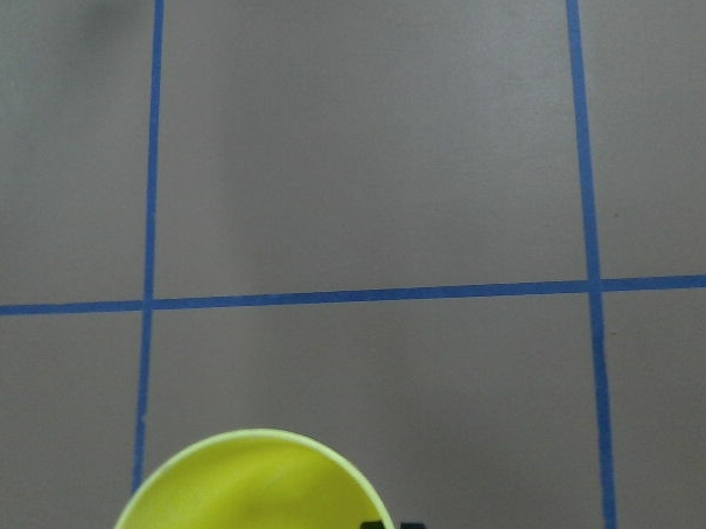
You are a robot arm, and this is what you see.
1. Depth estimate for pixel (622, 94), please.
(a) 14 cm
(b) 31 cm
(c) 20 cm
(d) 46 cm
(d)
2. Depth estimate for pixel (58, 88), please.
(a) 9 cm
(b) 16 cm
(c) 56 cm
(d) 30 cm
(c)
3. Depth estimate for pixel (160, 369), please.
(a) 49 cm
(b) 23 cm
(c) 229 cm
(d) 106 cm
(a)
4. Depth estimate for pixel (124, 424), please.
(a) 49 cm
(b) 33 cm
(c) 22 cm
(a)
5. Depth estimate for pixel (153, 208), please.
(a) 52 cm
(b) 89 cm
(a)
6. Depth estimate for pixel (383, 447), please.
(a) 45 cm
(b) 184 cm
(c) 372 cm
(d) 91 cm
(a)
7. Let me know the depth of pixel (544, 385).
(a) 27 cm
(b) 43 cm
(c) 17 cm
(b)
